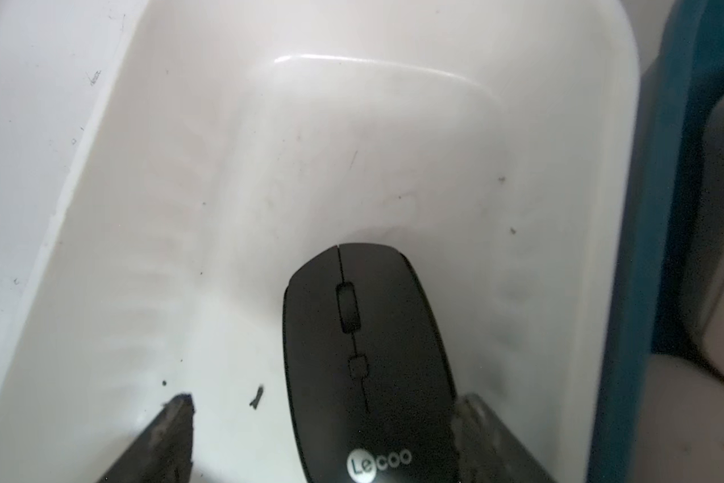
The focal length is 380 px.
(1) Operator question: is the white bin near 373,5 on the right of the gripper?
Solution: Yes.
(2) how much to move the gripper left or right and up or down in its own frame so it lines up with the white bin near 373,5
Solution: Right 0.8 in and up 3.3 in.
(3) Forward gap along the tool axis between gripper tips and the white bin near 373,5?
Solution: Roughly 4.6 in.
